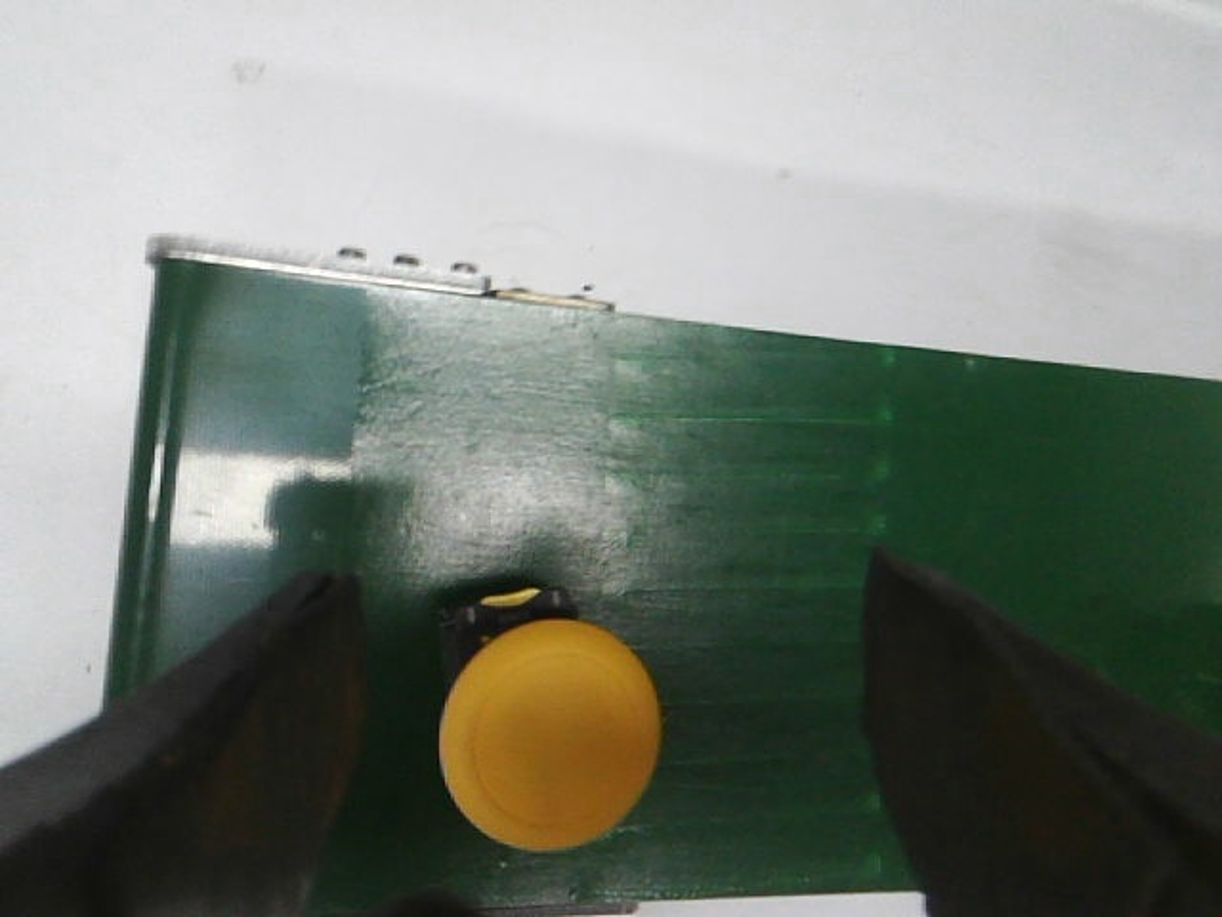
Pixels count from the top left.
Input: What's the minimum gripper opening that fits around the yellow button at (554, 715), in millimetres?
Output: approx. 41 millimetres
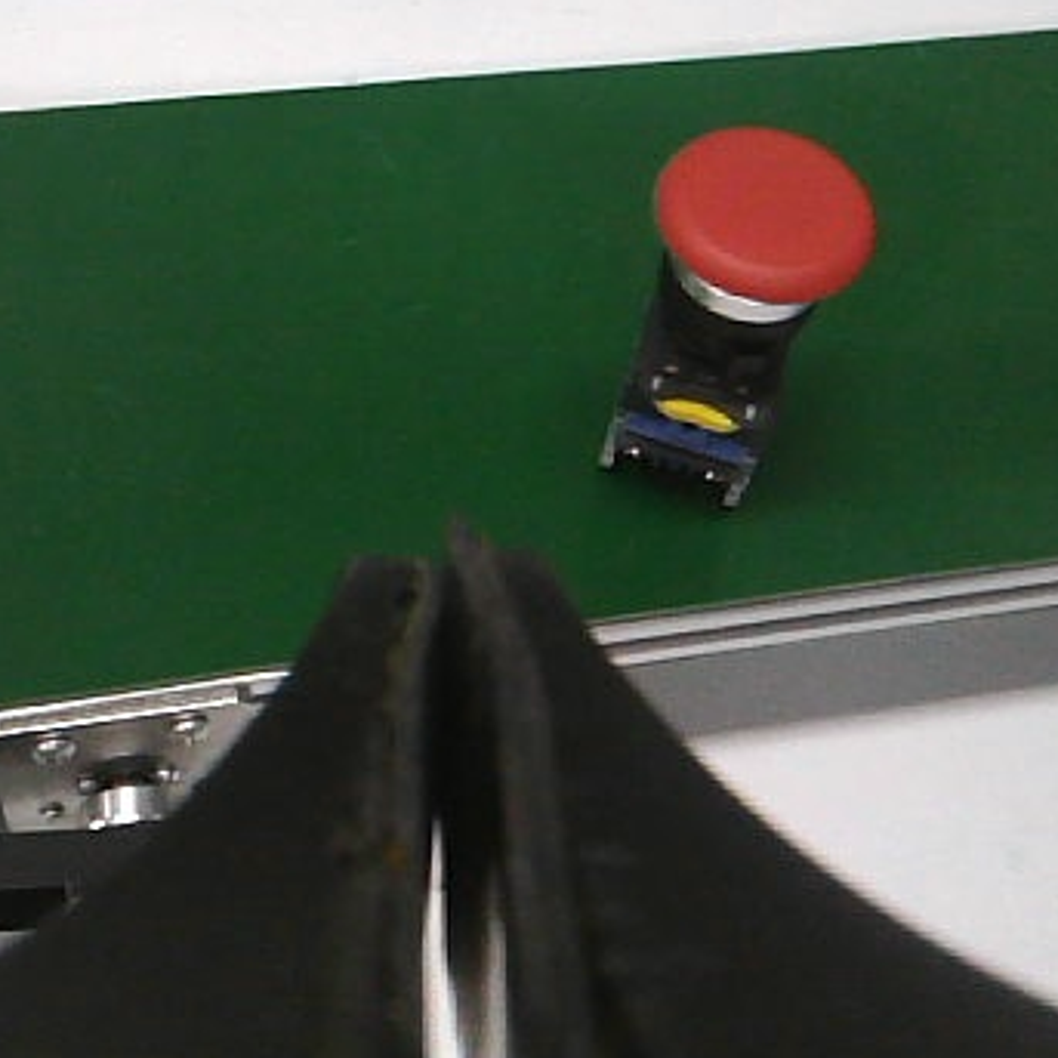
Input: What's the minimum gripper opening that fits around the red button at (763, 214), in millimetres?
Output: approx. 35 millimetres
